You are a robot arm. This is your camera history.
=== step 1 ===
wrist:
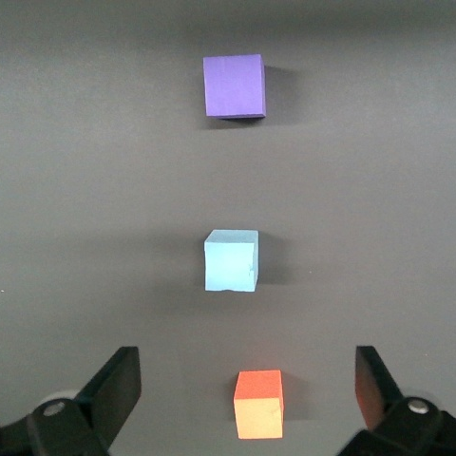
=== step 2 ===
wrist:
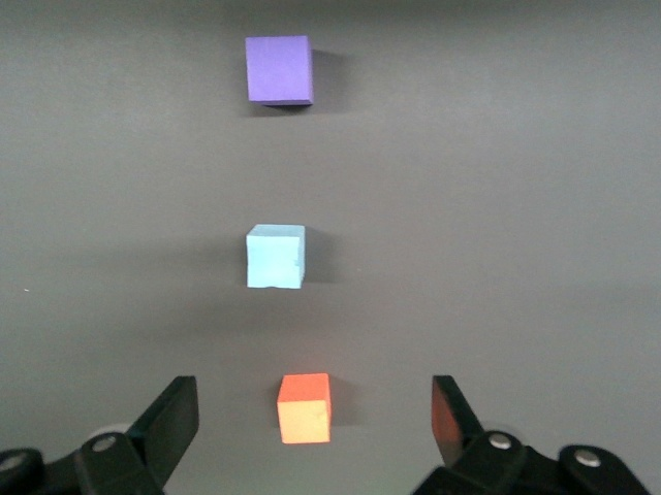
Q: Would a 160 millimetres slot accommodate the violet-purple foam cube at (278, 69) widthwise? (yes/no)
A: yes
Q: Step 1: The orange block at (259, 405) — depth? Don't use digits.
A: four hundred seventy-two millimetres
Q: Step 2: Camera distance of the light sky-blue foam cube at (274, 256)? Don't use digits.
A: four hundred thirty-nine millimetres
